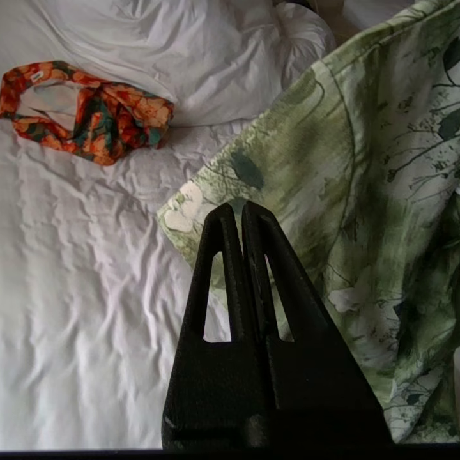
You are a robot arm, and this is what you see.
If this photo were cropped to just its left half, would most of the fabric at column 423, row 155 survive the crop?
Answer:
No.
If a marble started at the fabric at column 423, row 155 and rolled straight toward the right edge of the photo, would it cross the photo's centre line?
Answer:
No.
